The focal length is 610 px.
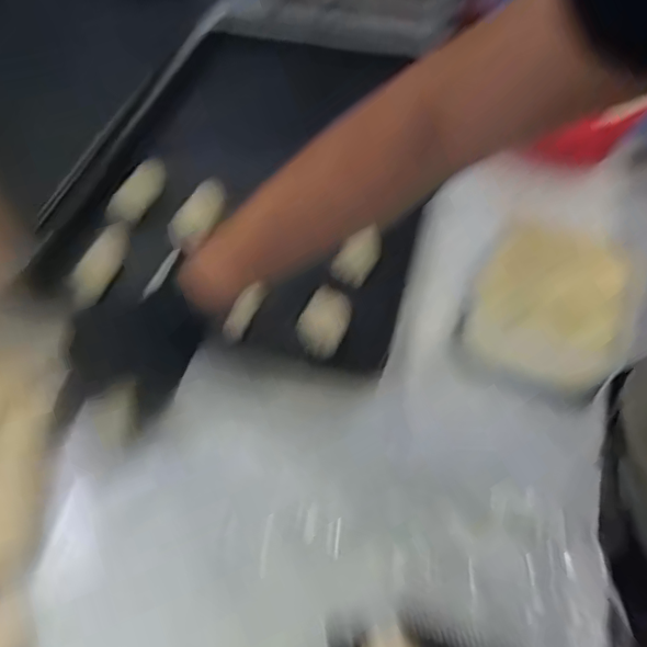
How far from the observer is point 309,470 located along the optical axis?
20.36 inches

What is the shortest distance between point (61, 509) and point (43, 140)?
592 millimetres

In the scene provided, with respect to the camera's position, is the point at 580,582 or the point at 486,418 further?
the point at 486,418

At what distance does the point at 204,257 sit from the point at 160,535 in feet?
0.725

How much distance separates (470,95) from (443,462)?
0.969 feet

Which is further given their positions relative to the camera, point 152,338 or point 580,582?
point 152,338

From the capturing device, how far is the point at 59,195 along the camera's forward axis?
0.727m

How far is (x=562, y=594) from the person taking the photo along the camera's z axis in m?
0.440

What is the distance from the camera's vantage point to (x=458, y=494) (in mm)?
500

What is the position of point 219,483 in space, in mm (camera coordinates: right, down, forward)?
(-85, 131, 503)

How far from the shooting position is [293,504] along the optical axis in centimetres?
50.2

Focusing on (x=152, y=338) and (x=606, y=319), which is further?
(x=606, y=319)

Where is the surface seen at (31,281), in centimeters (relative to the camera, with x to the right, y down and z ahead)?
(-30.1, -4.3, 62.9)

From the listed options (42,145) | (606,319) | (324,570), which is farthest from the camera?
(42,145)

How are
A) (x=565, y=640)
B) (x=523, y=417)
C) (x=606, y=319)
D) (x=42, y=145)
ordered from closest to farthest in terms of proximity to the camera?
(x=565, y=640), (x=523, y=417), (x=606, y=319), (x=42, y=145)

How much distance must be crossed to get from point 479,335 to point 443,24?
1114 millimetres

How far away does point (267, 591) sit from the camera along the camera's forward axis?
1.519 ft

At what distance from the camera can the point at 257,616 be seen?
1.484ft

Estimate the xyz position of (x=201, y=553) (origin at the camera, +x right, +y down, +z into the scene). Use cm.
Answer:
(-9.5, 17.9, 47.7)

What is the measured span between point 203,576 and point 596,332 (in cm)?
45.9

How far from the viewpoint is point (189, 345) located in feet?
1.712

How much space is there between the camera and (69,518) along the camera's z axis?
47.3 cm

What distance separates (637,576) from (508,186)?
0.367 metres
